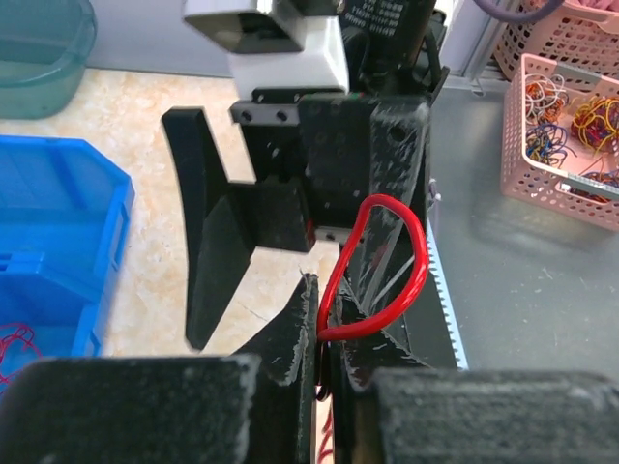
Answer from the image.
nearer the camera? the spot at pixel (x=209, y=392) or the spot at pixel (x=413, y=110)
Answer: It's the spot at pixel (x=209, y=392).
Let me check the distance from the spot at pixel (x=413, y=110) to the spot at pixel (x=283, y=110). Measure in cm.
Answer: I'd say 6.7 cm.
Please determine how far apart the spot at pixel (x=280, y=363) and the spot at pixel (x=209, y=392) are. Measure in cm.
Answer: approx 4.4 cm
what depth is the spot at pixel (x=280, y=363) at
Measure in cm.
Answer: Maybe 7.4 cm.
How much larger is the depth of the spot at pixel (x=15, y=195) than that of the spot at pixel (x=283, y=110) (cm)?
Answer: The spot at pixel (x=15, y=195) sits 29.9 cm further back.
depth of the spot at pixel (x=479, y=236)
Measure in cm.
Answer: The depth is 58.8 cm.
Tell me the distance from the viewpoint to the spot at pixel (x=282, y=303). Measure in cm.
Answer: The camera is 49.5 cm from the spot at pixel (x=282, y=303).
